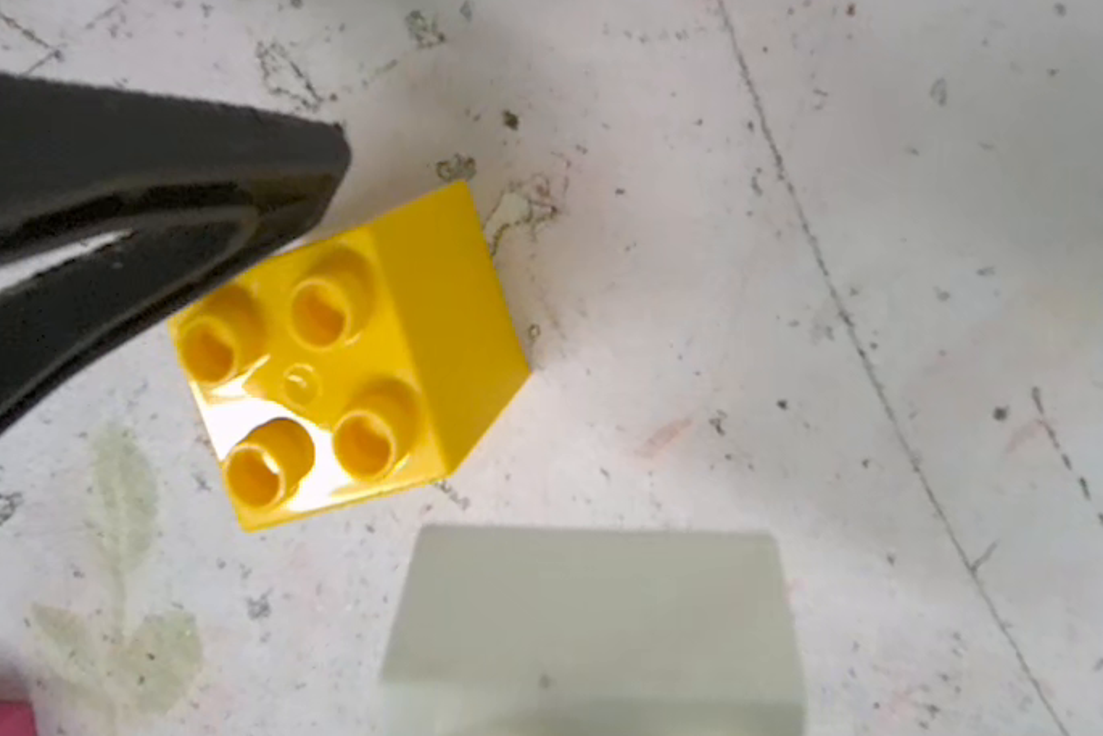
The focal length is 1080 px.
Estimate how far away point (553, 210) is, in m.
0.167
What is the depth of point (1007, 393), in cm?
15.7
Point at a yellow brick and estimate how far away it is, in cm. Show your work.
Position in the image: (348, 359)
Endpoints: (312, 244), (401, 488)
Span in pixels = sqrt((401 - 312)^2 + (488 - 244)^2) = 260 px
Physical span ≈ 3.1 cm
Distance from the camera = focal length * physical span / span in pixels = 1080 * 3.1 / 260 = 12.9 cm
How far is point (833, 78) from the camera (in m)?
0.154
